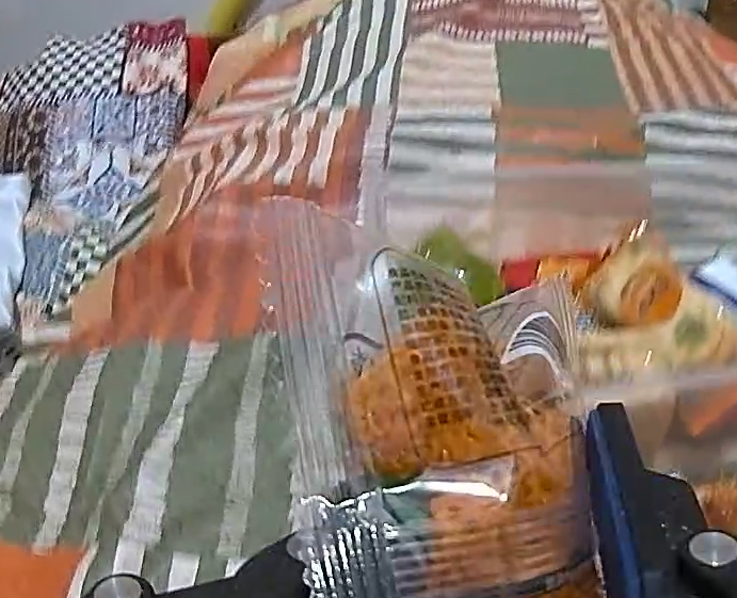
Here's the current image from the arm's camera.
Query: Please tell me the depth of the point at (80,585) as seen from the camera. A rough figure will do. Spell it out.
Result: twenty-three centimetres
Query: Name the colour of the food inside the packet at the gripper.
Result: Orange-brown
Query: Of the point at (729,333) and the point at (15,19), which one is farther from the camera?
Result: the point at (15,19)
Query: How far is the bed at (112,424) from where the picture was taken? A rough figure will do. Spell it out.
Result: thirty-one centimetres
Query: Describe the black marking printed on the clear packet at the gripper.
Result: It has a grid of small dark squares printed on it.
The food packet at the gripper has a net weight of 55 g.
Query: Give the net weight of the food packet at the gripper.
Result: 55 g
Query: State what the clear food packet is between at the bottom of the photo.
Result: The packet is between the gripper's two dark jaws.
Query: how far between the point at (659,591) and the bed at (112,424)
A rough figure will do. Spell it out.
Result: twenty-nine centimetres
